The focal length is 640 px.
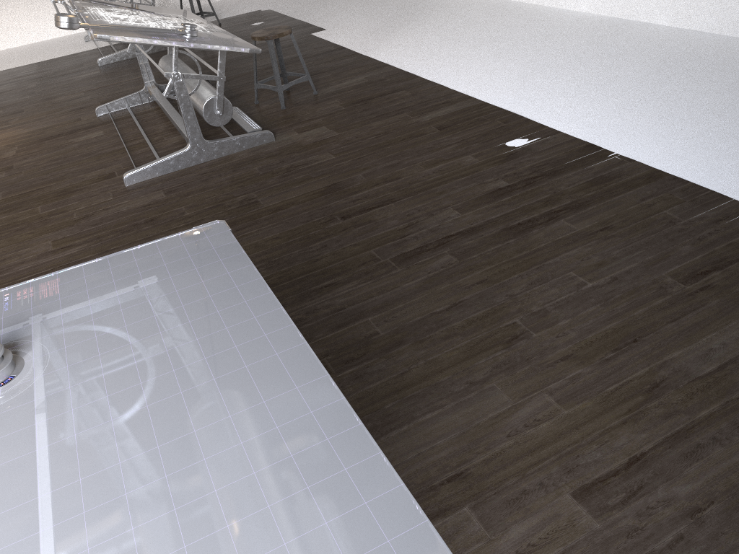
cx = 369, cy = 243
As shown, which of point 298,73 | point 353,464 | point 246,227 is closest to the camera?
point 353,464

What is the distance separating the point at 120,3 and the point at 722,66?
4471mm

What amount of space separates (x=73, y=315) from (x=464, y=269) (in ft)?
5.41

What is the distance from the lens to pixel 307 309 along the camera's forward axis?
99.9 inches

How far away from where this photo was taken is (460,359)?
217 cm

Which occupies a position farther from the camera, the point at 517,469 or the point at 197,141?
the point at 197,141

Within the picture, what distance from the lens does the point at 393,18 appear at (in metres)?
6.90

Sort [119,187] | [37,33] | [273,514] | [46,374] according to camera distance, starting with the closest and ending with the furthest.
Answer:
1. [273,514]
2. [46,374]
3. [119,187]
4. [37,33]

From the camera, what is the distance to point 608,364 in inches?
80.5

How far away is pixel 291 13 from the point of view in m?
8.00

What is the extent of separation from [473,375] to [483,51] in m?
3.86

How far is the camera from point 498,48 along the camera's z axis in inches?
210

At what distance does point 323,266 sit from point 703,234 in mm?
1575

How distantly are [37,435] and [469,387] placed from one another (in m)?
1.34

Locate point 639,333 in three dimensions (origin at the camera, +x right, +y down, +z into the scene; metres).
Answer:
(0.91, 0.30, 2.15)

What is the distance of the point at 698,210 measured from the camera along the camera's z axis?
2.75 meters

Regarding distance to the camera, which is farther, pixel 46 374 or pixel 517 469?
pixel 517 469

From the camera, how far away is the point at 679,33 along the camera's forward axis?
195 inches

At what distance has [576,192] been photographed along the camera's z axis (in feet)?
9.98

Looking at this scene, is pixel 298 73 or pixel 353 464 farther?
pixel 298 73

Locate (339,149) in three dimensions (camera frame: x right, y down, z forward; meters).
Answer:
(-0.18, -0.58, 3.92)

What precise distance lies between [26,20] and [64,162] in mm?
5579

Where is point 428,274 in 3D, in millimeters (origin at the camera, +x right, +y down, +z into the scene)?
(242, 127, 2627)
